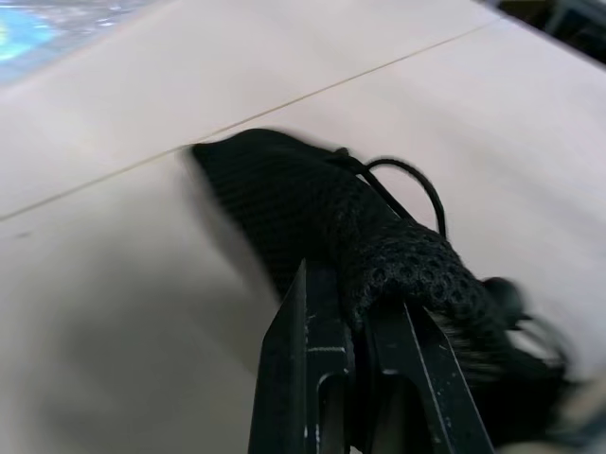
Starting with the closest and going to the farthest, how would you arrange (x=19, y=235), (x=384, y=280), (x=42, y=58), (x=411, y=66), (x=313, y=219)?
(x=384, y=280), (x=313, y=219), (x=19, y=235), (x=42, y=58), (x=411, y=66)

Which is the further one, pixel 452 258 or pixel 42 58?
pixel 42 58

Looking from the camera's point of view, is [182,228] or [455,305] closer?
[455,305]

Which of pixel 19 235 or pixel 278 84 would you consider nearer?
pixel 19 235

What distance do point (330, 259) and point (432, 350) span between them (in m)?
0.030

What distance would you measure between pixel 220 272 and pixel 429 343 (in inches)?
5.08

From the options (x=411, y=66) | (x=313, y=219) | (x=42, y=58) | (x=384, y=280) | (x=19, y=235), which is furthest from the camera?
(x=411, y=66)

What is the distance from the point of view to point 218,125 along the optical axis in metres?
0.245

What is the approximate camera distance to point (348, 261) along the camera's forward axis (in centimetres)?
7.3

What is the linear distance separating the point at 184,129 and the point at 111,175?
0.186 feet

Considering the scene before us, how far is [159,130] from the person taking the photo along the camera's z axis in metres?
0.228

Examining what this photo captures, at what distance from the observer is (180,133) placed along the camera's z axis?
0.230 meters

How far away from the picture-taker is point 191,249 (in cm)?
18.2

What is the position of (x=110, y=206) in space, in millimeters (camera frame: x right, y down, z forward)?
(-96, -11, 186)

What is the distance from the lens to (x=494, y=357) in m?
0.088

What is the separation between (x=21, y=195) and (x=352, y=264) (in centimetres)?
18.1

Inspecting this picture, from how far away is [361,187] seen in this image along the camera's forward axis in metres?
0.104

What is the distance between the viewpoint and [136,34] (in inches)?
11.23

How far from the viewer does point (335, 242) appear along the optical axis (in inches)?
3.50

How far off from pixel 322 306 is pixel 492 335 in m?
0.043

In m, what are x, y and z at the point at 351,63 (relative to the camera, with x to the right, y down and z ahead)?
(0.046, -0.154, 0.348)

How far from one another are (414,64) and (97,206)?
1.090 feet

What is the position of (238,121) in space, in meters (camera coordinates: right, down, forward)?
(-0.044, -0.072, 0.253)
